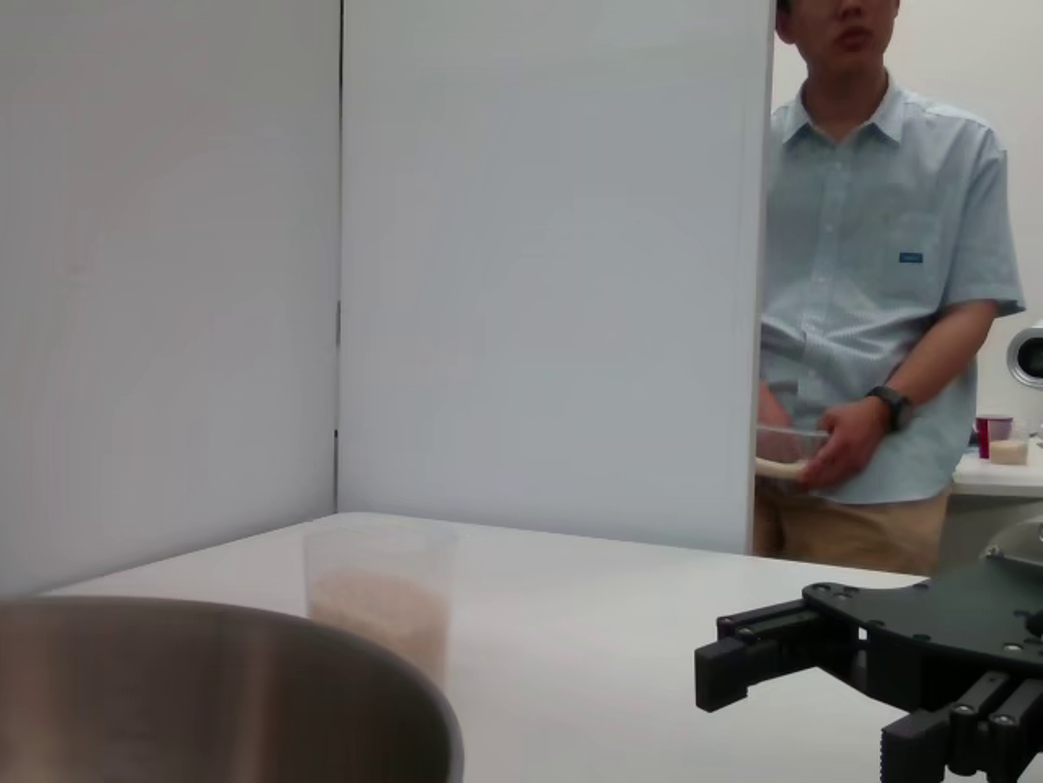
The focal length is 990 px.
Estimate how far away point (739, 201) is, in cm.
78.5
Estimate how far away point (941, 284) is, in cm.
139.5
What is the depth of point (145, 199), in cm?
72.1
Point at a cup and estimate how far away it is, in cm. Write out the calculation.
Position in the image: (378, 575)
Edge pixels: (308, 594), (451, 604)
Size in pixels = sqrt((451 - 308)^2 + (604 - 594)^2) = 143 px
Physical size: about 6.4 cm
Depth = focal length * physical size / size in pixels = 990 * 6.4 / 143 = 44.3 cm
